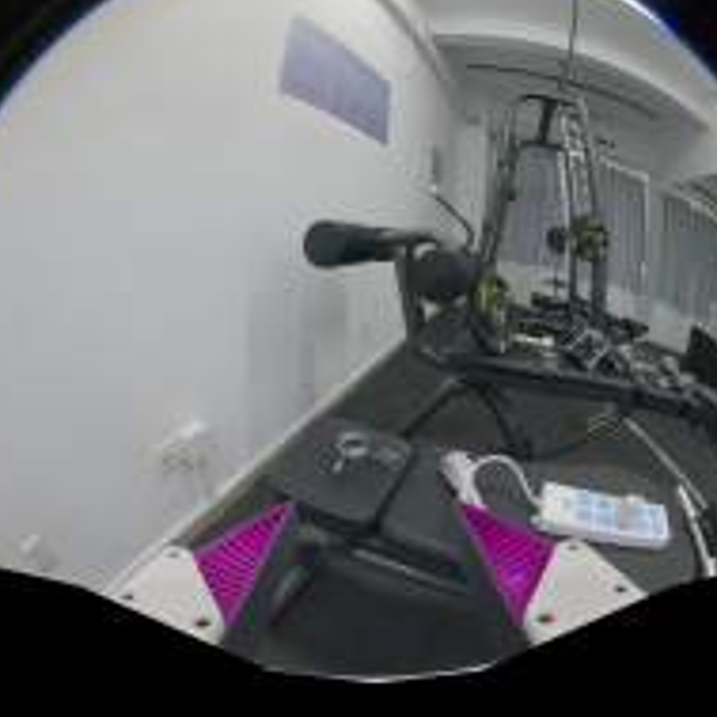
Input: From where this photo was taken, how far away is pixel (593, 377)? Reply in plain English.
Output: Pixel (593, 377) is at a depth of 33.3 in.
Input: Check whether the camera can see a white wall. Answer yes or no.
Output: Yes.
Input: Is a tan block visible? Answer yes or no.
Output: No.
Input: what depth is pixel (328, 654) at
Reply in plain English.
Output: The distance between the lens and pixel (328, 654) is 23.9 in.
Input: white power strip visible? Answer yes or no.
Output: Yes.
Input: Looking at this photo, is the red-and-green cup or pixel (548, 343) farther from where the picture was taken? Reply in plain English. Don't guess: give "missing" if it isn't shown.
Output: missing
